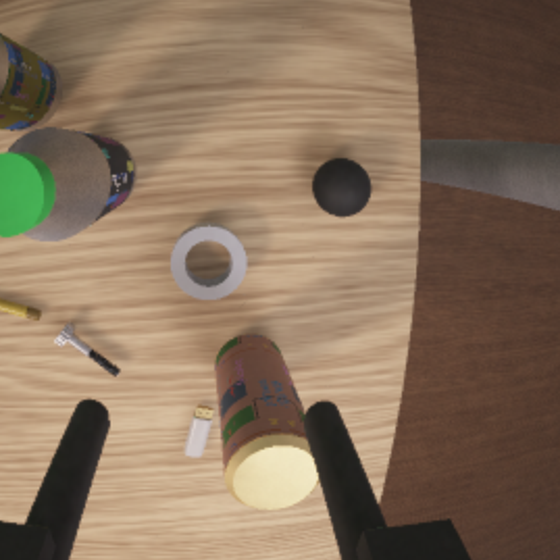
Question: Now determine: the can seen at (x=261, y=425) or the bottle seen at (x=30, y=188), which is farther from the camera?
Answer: The can

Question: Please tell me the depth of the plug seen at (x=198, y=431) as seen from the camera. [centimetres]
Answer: Approximately 33.0 cm

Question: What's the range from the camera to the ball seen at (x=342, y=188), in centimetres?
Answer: Approximately 26.7 cm

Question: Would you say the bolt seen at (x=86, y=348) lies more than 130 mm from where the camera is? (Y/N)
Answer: Y

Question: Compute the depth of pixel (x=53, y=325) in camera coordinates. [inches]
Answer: Approximately 11.6 in

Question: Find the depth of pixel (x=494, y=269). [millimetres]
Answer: Approximately 1401 mm

